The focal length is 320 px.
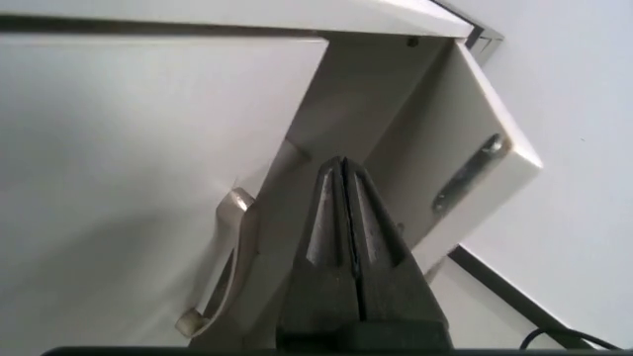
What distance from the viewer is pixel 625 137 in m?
0.68
